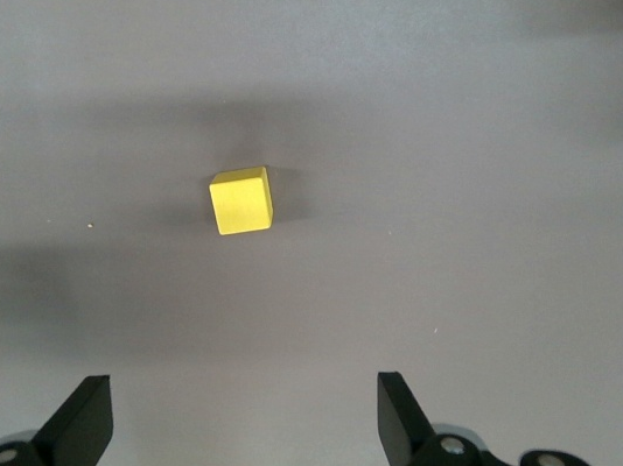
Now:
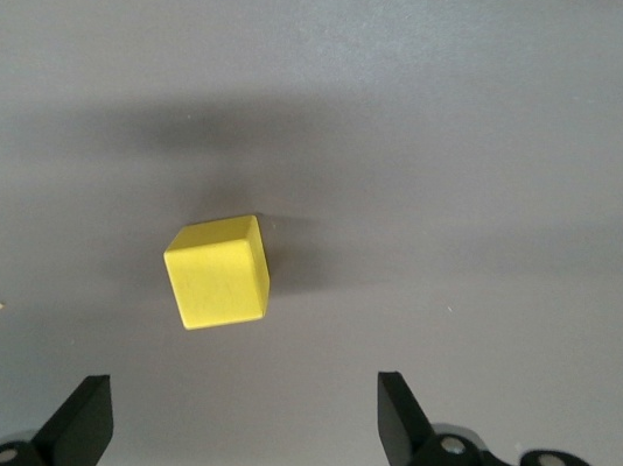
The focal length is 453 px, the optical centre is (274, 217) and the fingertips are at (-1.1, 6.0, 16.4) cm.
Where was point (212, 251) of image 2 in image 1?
[239, 184]
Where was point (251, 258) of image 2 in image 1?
[263, 190]
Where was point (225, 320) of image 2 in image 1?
[246, 229]
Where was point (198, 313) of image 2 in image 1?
[229, 225]
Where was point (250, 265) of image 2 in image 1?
[262, 194]
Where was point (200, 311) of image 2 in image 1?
[230, 223]
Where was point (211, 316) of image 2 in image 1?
[237, 226]
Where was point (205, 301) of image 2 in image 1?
[234, 216]
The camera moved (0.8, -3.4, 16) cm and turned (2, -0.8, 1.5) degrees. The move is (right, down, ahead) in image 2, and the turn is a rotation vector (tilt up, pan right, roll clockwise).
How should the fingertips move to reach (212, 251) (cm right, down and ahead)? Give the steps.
Match in image 1: (239, 184)
Lens distortion: small
Without the rotation = (239, 184) rotated by (-2, 0.8, -1.5) degrees = (245, 201)
Parallax in y = 201 − 251 = -50 px
Pixels from centre = 201 − 217 = -16 px
Depth = (focal length × move down − pixels from centre × move ahead) / parallax = (453 × (-3.4) − (-16) × 16) / (-50) = (-1540.2 − (-256)) / (-50) = -1284.2 / (-50) = 25.7 cm
Right of the camera = (x − centre x) × depth / focal length = (212 − 274) × 25.7 / 453 = -3.5 cm
Down from the camera = (y − centre y) × depth / focal length = (251 − 217) × 25.7 / 453 = 1.9 cm
Offset = (right, down, depth) − fingertips = (-3.5, 1.9, 25.7) − (-1.1, 6.0, 16.4) = (-2.4, -4.1, 9.3) cm
Between the fingers? no
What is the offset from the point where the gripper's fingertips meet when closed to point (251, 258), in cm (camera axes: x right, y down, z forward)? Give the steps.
Match in image 1: (263, 190)
Lens distortion: small
Without the rotation = (263, 190) rotated by (-2, 0.8, -1.5) degrees = (269, 206)
Parallax in y = 206 − 258 = -52 px
Pixels from centre = 206 − 217 = -11 px
Depth = (focal length × move down − pixels from centre × move ahead) / parallax = (453 × (-3.4) − (-11) × 16) / (-52) = (-1540.2 − (-176)) / (-52) = -1364.2 / (-52) = 26.2 cm
Right of the camera = (x − centre x) × depth / focal length = (251 − 274) × 26.2 / 453 = -1.3 cm
Down from the camera = (y − centre y) × depth / focal length = (258 − 217) × 26.2 / 453 = 2.4 cm
Offset = (right, down, depth) − fingertips = (-1.3, 2.4, 26.2) − (-1.1, 6.0, 16.4) = (-0.2, -3.6, 9.8) cm
Between the fingers? no
